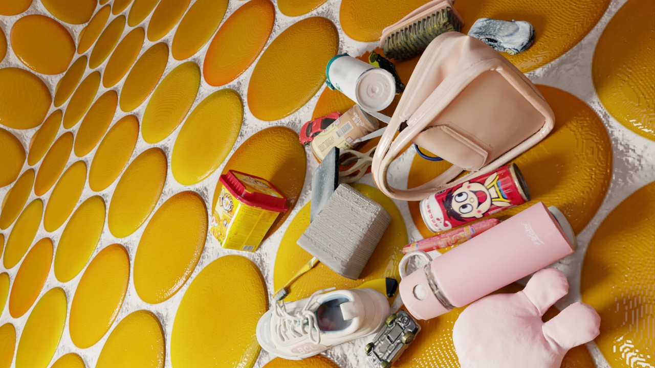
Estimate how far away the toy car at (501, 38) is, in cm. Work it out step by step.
Opposite edges: (467, 33), (533, 39)
Real span across the view ≈ 10.1 cm
Span in the image = √((533 − 467)² + (39 − 33)²) = 66 px
Focal length ≈ 470 px
Distance = focal length × real span ÷ span in the image = 470 × 10.1 ÷ 66 = 71.9 cm
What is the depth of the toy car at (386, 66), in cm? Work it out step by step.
Opposite edges: (371, 52), (404, 89)
Real span across the view ≈ 8.7 cm
Span in the image = √((404 − 371)² + (89 − 52)²) = 50 px
Distance = focal length × real span ÷ span in the image = 470 × 8.7 ÷ 50 = 81.8 cm
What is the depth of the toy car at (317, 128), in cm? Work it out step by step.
Opposite edges: (300, 143), (337, 111)
Real span across the view ≈ 9.3 cm
Span in the image = √((337 − 300)² + (143 − 111)²) = 49 px
Distance = focal length × real span ÷ span in the image = 470 × 9.3 ÷ 49 = 89.2 cm
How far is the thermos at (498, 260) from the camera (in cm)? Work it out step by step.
Opposite edges: (404, 303), (568, 221)
Real span across the view ≈ 21.9 cm
Span in the image = √((568 − 404)² + (303 − 221)²) = 183 px
Distance = focal length × real span ÷ span in the image = 470 × 21.9 ÷ 183 = 56.2 cm
